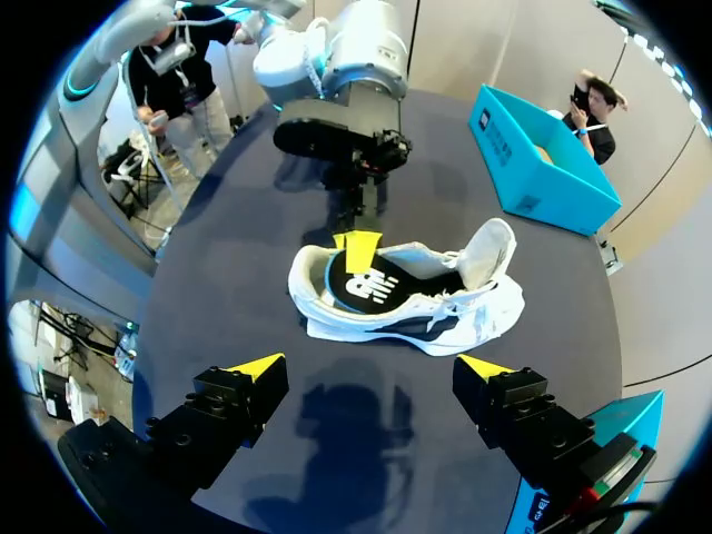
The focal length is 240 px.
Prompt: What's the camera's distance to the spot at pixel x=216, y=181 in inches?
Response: 15.3

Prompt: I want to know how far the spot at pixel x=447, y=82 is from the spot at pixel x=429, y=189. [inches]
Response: 54.8

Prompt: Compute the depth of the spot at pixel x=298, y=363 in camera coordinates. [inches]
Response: 10.3

